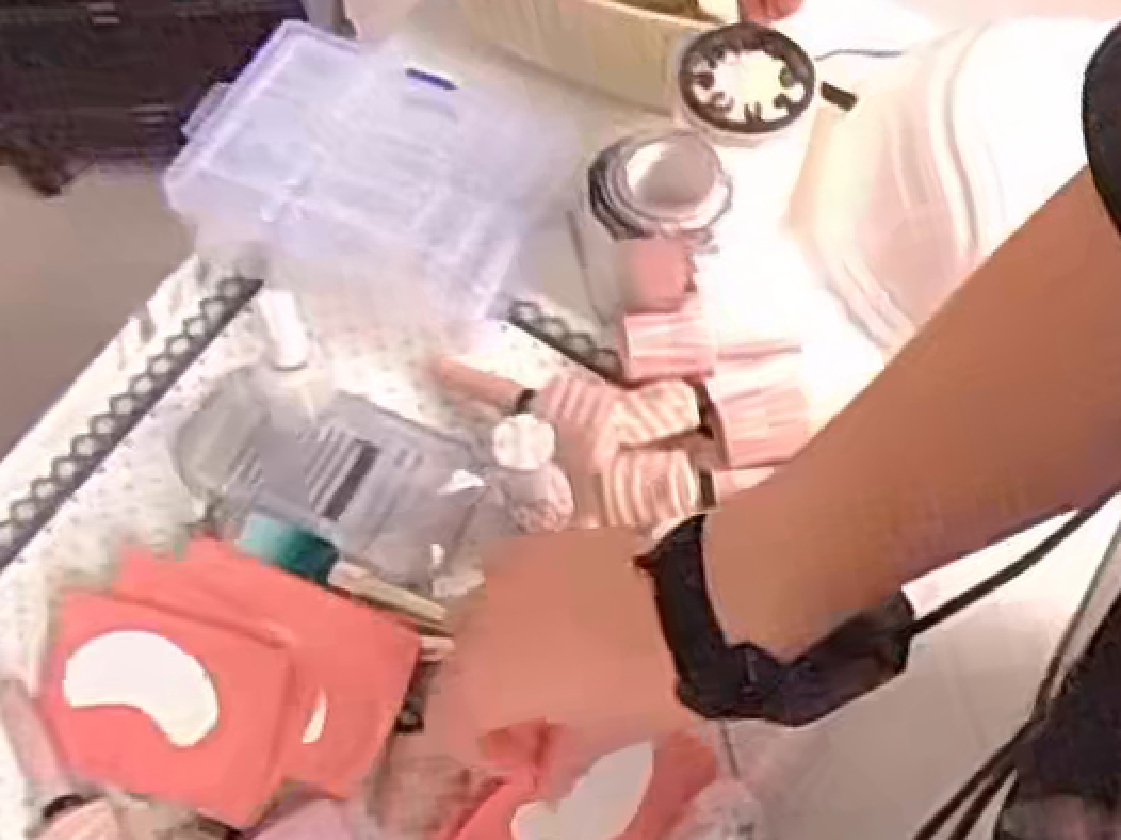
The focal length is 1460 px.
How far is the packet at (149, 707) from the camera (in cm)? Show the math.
Opposite edges: (41, 673), (287, 745)
Actual span ≈ 10.3 cm
Apparent span = √((287 - 41)² + (745 - 673)²) = 256 px
Depth = focal length × actual span / apparent span = 1460 × 10.3 / 256 = 58.7 cm
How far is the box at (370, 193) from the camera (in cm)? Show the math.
Opposite edges: (195, 110), (527, 240)
Actual span ≈ 16.7 cm
Apparent span = √((527 - 195)² + (240 - 110)²) = 357 px
Depth = focal length × actual span / apparent span = 1460 × 16.7 / 357 = 68.3 cm
